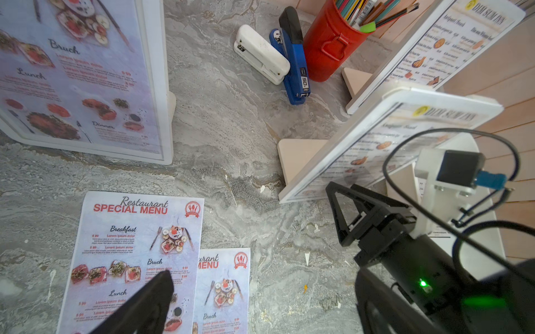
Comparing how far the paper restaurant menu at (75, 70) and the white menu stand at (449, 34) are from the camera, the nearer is the paper restaurant menu.
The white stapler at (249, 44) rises 1.5 inches from the table.
